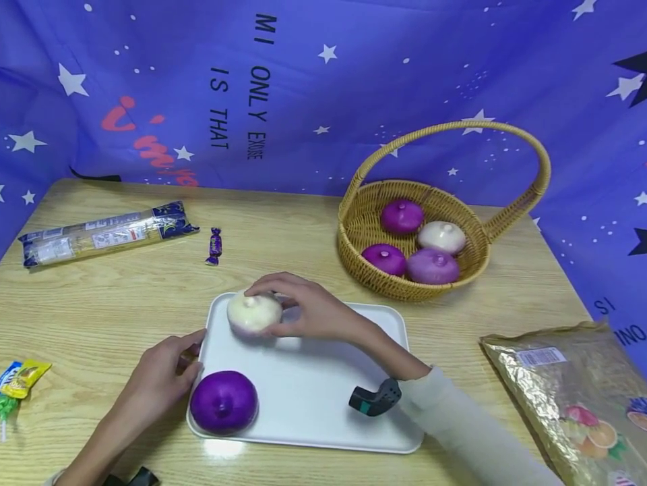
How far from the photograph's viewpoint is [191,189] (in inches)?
26.09

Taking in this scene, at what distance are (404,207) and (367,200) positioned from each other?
78 millimetres

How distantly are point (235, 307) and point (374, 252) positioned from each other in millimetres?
248

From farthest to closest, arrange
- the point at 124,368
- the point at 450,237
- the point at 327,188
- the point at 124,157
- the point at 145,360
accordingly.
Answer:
the point at 327,188
the point at 450,237
the point at 124,157
the point at 124,368
the point at 145,360

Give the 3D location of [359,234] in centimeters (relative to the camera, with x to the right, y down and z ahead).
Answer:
(6.6, -1.9, 64.9)

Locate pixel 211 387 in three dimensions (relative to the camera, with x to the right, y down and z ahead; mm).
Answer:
(-134, 192, 381)

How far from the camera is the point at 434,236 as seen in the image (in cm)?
61.6

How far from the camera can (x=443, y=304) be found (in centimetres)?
59.4

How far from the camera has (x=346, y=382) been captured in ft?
1.57

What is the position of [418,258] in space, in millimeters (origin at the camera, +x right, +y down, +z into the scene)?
(154, 29, 577)

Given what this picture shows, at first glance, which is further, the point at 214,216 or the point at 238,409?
the point at 214,216

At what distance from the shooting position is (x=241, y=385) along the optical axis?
395mm

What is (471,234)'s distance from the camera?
63.2 cm

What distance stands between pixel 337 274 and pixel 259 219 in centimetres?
19.3

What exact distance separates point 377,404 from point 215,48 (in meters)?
0.52

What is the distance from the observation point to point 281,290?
17.19 inches

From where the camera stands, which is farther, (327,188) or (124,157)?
(327,188)

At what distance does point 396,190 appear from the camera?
665 mm

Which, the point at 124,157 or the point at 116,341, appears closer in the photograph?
the point at 116,341

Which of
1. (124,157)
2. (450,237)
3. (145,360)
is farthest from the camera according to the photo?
(450,237)

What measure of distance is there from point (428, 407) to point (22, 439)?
48.0 cm

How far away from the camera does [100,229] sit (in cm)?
52.0

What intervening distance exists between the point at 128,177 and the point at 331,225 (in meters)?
0.43
